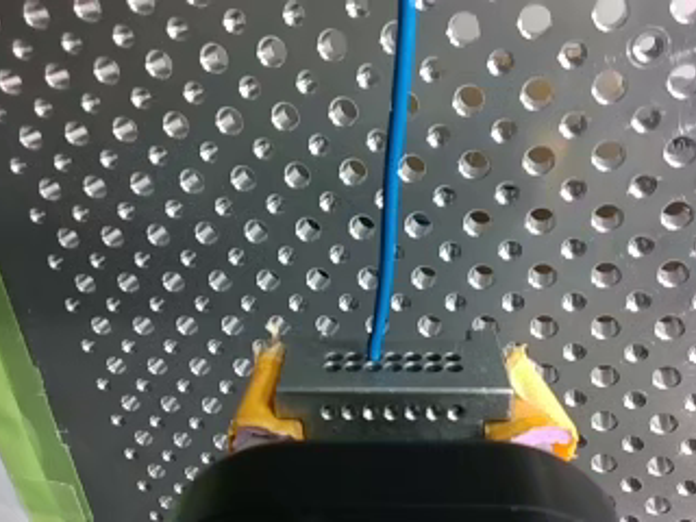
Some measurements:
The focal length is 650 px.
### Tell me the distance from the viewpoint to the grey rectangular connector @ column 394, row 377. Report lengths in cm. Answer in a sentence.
That's 12.4 centimetres.

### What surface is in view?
It is a shiny metal surface full of round holes.

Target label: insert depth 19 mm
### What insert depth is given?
19 mm

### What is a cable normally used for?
Carrying power or signals

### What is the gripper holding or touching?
A grey rectangular block with holes

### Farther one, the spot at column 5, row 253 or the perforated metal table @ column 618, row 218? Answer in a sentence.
The spot at column 5, row 253 is deeper.

